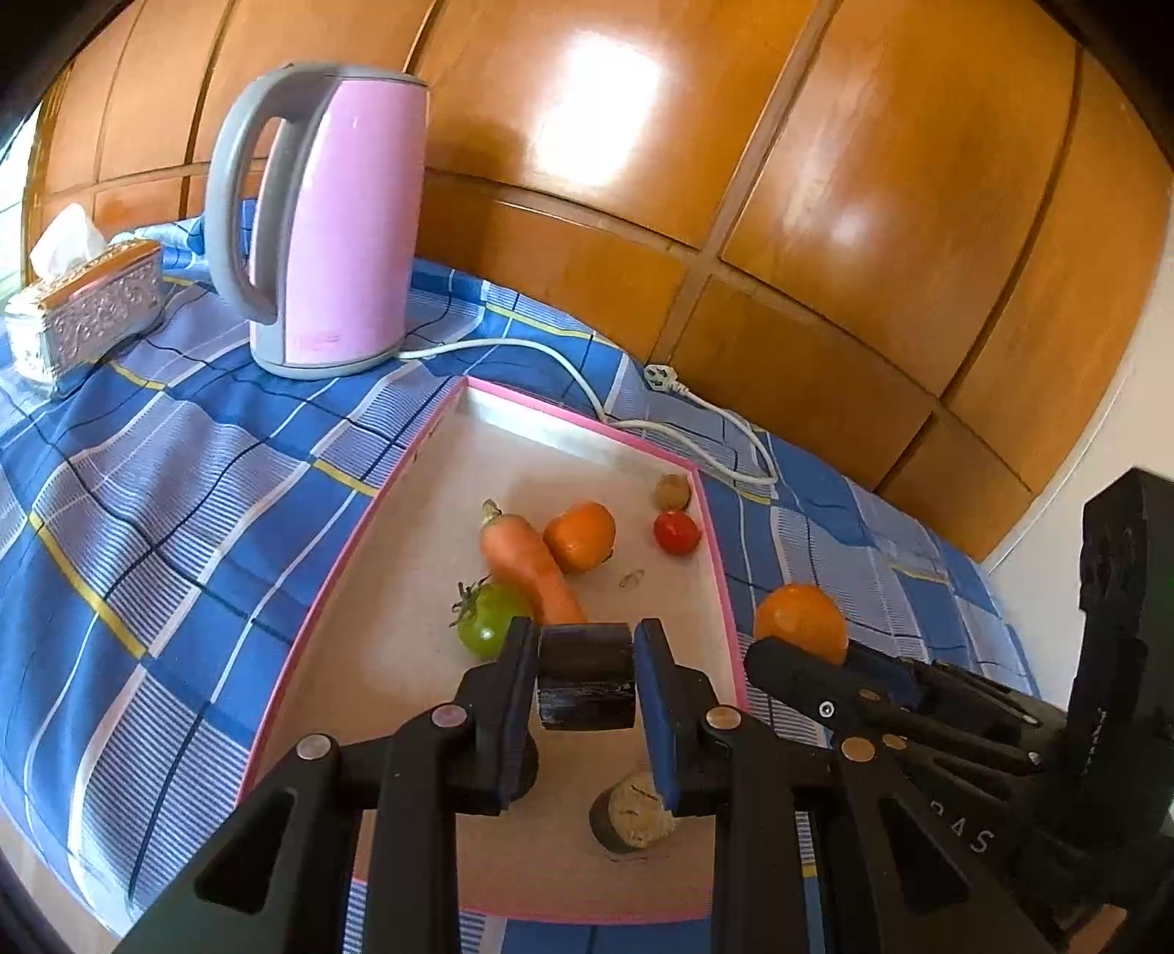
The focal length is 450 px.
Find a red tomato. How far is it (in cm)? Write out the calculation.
Location: (674, 528)
Edges: (658, 515), (693, 550)
Apparent size = sqrt((693 - 658)**2 + (550 - 515)**2) = 49 px
Real size ~ 3.2 cm
Depth = focal length * real size / apparent size = 450 * 3.2 / 49 = 29.4 cm
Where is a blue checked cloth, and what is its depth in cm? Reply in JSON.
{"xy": [213, 534], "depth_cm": 17.3}
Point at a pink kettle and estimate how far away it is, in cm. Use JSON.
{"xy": [323, 289], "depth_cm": 25.0}
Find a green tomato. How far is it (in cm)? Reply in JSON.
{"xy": [486, 607], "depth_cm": 17.6}
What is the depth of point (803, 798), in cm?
6.3
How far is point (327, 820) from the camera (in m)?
0.05
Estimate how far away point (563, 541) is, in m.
0.23
